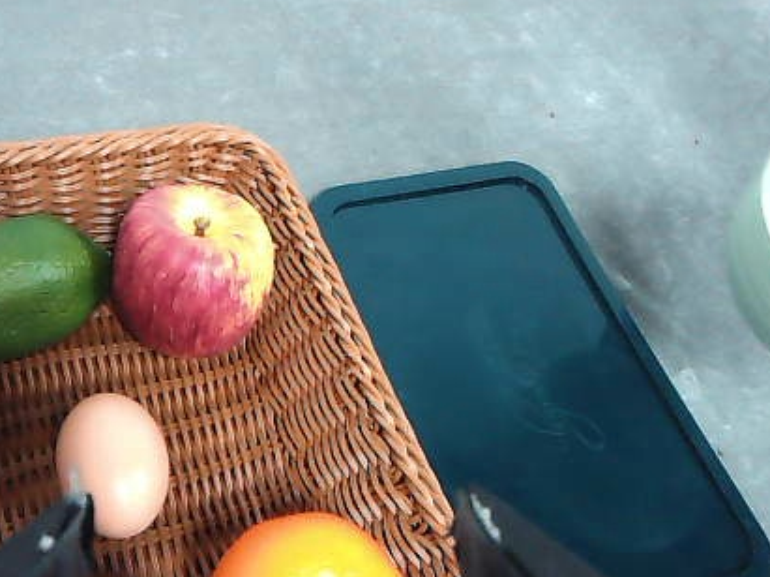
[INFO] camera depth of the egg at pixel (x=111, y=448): 33 cm.
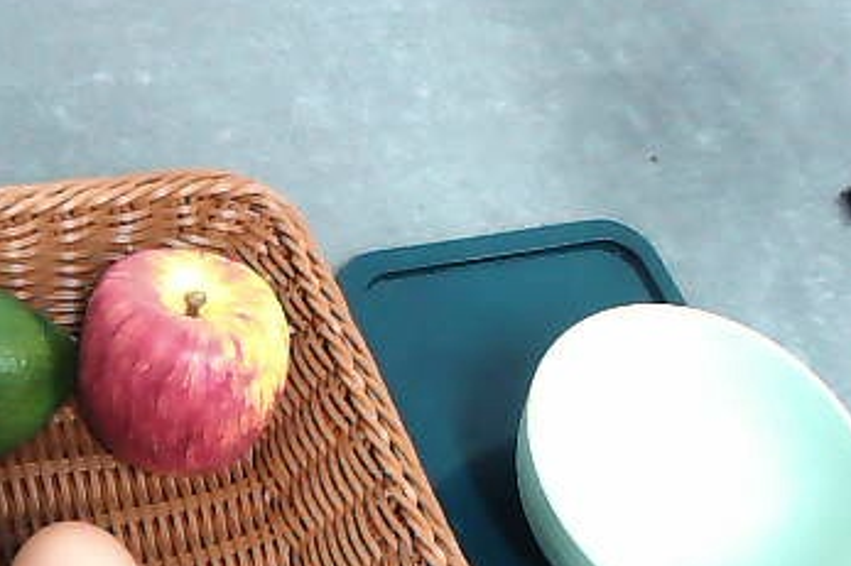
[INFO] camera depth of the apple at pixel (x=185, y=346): 35 cm.
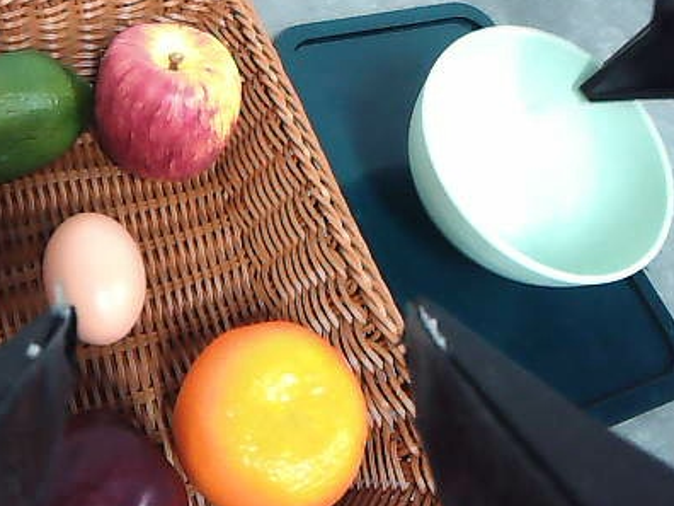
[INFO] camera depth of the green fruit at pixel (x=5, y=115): 34 cm.
